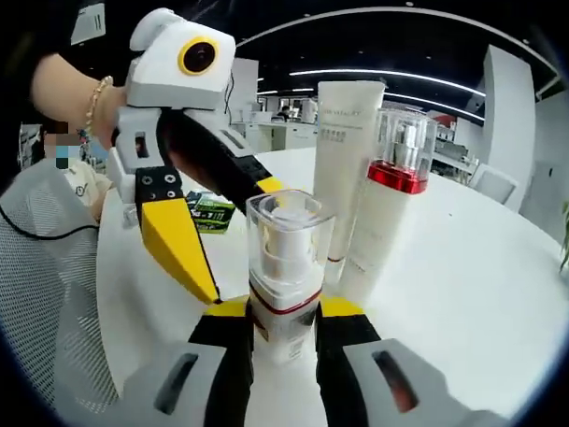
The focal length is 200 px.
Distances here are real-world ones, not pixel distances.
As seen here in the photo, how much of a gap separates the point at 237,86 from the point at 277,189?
497.1 cm

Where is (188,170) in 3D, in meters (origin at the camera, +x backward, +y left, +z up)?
(-0.142, 0.077, 0.034)

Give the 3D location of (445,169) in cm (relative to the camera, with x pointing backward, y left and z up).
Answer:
(-216.6, -238.9, 64.8)

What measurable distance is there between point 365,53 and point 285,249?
4.877m

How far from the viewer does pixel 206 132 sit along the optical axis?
0.123 metres

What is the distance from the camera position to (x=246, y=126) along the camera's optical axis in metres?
3.556

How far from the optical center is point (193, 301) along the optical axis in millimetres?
162

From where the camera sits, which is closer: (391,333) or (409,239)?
(391,333)

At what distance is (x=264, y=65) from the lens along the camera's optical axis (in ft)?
14.657

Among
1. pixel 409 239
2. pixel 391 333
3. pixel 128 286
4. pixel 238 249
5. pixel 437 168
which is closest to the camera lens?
pixel 391 333

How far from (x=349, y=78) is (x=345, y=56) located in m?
1.333

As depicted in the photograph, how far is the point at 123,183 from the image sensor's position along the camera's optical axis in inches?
2.71

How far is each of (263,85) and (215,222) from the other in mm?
6342

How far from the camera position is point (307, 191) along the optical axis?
42.5cm

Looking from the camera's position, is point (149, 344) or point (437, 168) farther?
point (437, 168)

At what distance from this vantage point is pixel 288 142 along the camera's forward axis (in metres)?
3.026

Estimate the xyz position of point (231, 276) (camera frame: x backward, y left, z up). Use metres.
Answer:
(-0.198, 0.057, -0.067)

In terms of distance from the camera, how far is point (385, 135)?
0.114m

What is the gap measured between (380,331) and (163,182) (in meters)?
0.194

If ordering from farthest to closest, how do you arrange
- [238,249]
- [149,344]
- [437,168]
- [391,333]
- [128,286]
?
[437,168] → [238,249] → [128,286] → [391,333] → [149,344]

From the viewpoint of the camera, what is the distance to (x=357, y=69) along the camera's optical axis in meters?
3.917

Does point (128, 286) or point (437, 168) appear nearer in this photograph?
point (128, 286)

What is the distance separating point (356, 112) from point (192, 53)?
0.122 meters
